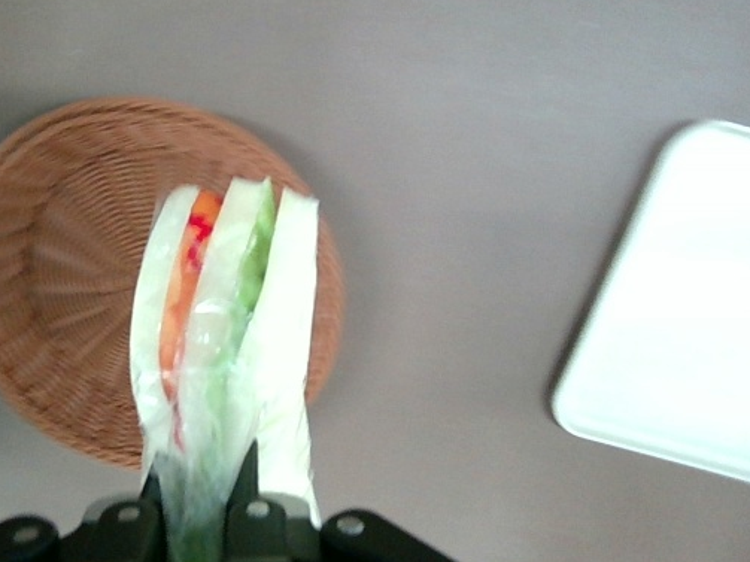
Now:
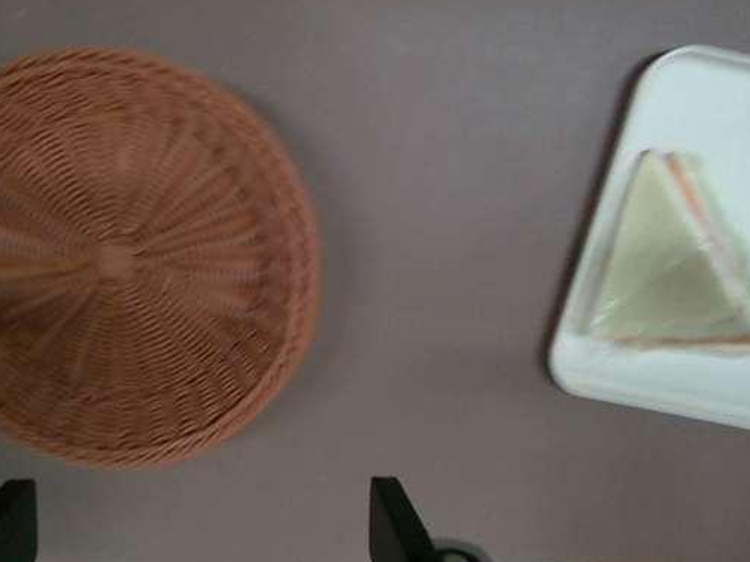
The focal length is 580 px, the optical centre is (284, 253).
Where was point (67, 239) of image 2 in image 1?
[109, 262]
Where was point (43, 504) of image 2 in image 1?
[77, 492]
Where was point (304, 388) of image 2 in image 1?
[319, 410]
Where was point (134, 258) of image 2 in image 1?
hidden
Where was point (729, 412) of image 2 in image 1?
[724, 463]
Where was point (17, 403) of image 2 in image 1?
[58, 408]
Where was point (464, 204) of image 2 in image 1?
[482, 254]
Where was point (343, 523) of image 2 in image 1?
hidden
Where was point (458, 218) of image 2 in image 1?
[475, 266]
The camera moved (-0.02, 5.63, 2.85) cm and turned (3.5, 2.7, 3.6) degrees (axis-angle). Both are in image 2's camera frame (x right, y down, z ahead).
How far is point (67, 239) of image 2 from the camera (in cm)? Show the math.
In image 1: (109, 262)
Lens distortion: small
Corrected for the turn = (109, 262) rotated by (-3.5, -2.7, -3.6) degrees = (80, 310)
Disparity in y = 310 − 239 = 71 px
Pixels from centre = 310 − 253 = 57 px
Depth = (focal length × move down − pixels from centre × move ahead) / disparity = (580 × 5.63 − 57 × 2.85) / 71 = (3265.4 − 162.45) / 71 = 3102.95 / 71 = 43.7 cm
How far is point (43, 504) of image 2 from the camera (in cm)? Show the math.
In image 1: (77, 492)
Lens distortion: small
Corrected for the turn = (77, 492) rotated by (-3.5, -2.7, -3.6) degrees = (57, 554)
Disparity in y = 554 − 504 = 50 px
Pixels from centre = 554 − 253 = 301 px
Depth = (focal length × move down − pixels from centre × move ahead) / disparity = (580 × 5.63 − 301 × 2.85) / 50 = (3265.4 − 857.85) / 50 = 2407.55 / 50 = 48.2 cm
